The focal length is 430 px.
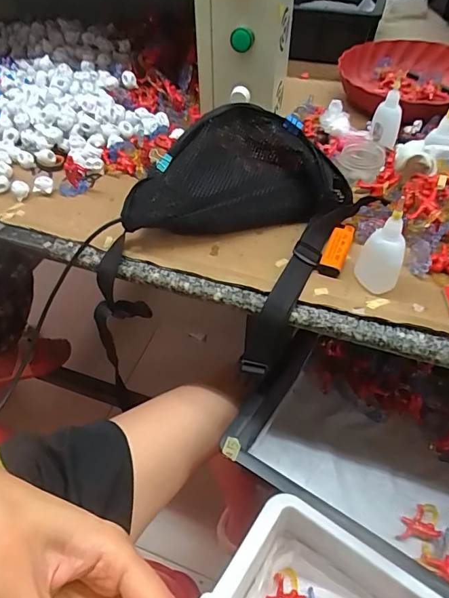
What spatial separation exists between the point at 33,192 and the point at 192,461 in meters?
0.426

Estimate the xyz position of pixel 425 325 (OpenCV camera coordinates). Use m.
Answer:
(0.193, 0.026, 0.424)

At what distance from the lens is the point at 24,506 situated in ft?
0.688

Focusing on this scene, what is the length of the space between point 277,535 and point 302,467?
0.327 ft

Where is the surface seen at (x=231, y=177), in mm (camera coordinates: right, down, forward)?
(8, -141, 506)

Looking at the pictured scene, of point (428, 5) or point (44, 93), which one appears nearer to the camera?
point (44, 93)

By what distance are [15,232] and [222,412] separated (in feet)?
1.176

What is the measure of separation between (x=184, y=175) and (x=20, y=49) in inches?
25.90

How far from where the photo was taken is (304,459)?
23.20 inches

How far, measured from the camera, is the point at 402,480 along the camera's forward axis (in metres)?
0.571

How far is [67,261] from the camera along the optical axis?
1.703ft

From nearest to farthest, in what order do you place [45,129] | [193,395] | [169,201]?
[169,201], [193,395], [45,129]

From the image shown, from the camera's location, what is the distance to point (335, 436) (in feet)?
2.049

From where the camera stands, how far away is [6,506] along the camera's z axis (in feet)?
0.681

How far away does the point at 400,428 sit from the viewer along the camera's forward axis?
62.1 cm

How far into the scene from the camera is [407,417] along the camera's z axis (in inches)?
24.45

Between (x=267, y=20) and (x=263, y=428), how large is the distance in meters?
0.544

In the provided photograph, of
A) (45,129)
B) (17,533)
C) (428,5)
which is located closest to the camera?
(17,533)

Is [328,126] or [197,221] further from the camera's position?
[328,126]

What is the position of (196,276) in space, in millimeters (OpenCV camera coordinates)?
(-32, -25, 479)

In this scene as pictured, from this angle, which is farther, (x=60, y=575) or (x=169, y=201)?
(x=169, y=201)

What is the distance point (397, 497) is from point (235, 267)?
0.361 metres

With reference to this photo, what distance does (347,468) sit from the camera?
582 millimetres
